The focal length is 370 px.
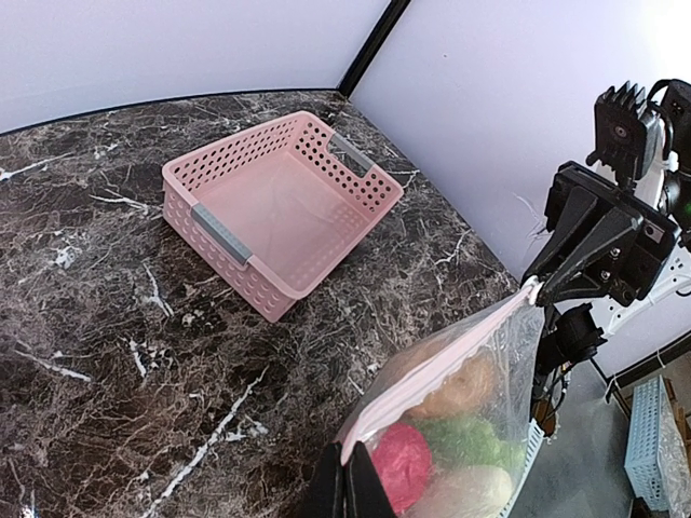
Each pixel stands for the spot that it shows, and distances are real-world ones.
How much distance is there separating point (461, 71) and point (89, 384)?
86.1 centimetres

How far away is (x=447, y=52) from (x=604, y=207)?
2.278 ft

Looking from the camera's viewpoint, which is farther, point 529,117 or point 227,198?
point 529,117

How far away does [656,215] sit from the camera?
0.575 ft

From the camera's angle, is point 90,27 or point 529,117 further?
point 529,117

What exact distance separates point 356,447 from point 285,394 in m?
0.307

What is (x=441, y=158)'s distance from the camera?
0.827m

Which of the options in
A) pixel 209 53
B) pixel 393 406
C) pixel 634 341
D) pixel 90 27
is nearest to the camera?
pixel 393 406

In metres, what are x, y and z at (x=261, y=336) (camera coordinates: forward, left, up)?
(0.398, 0.082, -0.083)

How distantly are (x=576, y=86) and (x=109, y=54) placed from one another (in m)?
0.831

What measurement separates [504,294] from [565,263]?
0.541m

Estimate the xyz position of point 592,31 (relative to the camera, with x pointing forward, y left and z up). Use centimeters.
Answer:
(50.6, -50.1, 44.8)

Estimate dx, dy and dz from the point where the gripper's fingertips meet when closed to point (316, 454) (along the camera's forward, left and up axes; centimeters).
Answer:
(25.3, 2.2, -14.5)

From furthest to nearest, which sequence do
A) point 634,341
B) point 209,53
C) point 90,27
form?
point 634,341, point 209,53, point 90,27

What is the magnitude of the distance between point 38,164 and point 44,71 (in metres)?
0.142

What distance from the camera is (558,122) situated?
2.050ft

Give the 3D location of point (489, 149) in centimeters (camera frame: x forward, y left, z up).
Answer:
(74.5, -33.8, 24.5)

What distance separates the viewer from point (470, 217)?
830 mm

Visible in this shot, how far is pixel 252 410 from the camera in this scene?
0.343 m

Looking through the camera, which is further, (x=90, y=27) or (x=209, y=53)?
(x=209, y=53)

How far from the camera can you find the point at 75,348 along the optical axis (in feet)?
0.945

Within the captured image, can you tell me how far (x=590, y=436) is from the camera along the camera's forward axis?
560mm

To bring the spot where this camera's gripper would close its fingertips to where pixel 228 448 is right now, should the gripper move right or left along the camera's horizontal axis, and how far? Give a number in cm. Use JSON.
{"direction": "left", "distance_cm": 10.4}

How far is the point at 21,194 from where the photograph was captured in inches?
13.09

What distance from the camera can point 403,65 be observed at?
0.807 m

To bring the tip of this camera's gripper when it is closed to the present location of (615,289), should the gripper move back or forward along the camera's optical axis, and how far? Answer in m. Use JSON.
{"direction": "forward", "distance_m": 0.115}

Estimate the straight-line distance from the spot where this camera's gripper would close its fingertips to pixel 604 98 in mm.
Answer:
206
